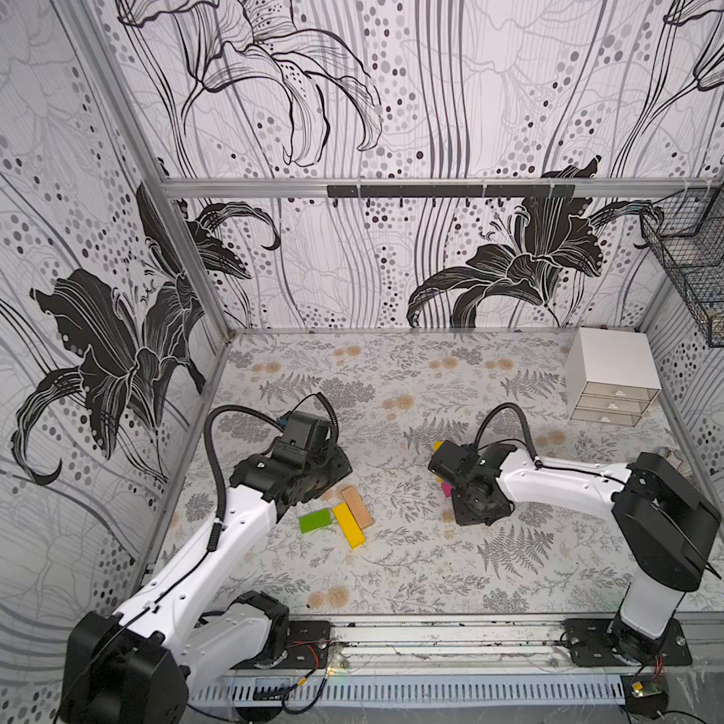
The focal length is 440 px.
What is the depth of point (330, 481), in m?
0.732
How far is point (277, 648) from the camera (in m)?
0.667
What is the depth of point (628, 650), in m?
0.660
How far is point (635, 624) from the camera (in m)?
0.631
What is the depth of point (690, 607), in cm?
78.7
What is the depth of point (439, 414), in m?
1.064
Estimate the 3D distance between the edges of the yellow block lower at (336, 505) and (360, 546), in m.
0.094
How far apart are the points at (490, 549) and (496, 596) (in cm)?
8.3
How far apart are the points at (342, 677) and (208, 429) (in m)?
0.472
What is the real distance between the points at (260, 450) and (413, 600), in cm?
46.3
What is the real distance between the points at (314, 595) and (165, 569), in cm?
42.0
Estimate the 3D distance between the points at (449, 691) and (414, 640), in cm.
9.3
